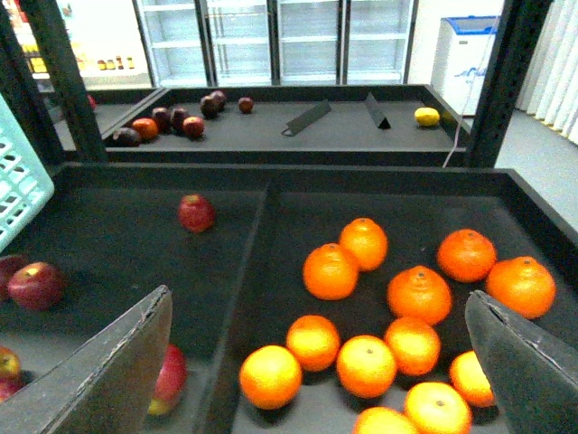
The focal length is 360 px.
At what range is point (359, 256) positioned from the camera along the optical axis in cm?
66.5

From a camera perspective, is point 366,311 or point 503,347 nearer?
point 503,347

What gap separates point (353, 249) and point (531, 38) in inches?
23.51

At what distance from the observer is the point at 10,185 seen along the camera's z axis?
1.395 feet

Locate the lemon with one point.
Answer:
[426, 115]

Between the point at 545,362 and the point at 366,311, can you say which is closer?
the point at 545,362

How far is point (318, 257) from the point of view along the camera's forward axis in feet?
2.079

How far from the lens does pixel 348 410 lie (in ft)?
1.569

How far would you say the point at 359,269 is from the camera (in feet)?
2.240

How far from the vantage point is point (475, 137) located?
0.917 metres

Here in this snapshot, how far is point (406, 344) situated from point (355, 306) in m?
0.149

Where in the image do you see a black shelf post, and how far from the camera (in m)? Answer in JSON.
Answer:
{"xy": [492, 81], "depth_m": 0.825}

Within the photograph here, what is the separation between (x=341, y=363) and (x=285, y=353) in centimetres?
7.7

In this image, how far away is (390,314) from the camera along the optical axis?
0.617 meters

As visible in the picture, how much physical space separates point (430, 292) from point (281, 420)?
287 mm

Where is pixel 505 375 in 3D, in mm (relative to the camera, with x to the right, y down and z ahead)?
(51, 36, 84)

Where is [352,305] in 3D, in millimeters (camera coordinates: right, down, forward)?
(113, 149, 641)

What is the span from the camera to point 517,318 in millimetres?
84
